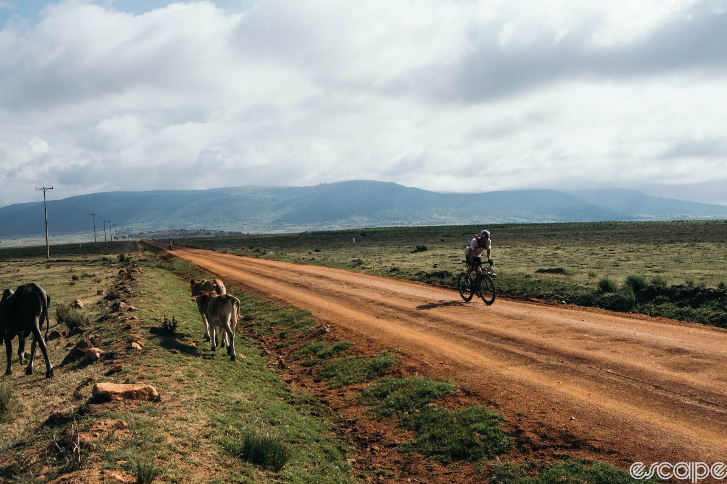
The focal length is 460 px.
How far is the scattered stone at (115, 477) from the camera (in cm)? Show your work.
Edge pixels: (101, 477), (126, 481)
Actual size ≈ 30.4 cm
Size in the image = √((126 - 101)² + (481 - 477)²) = 25 px
Distance from the camera = focal length · actual size / size in the image = 460 · 30.4 / 25 = 559.4 cm
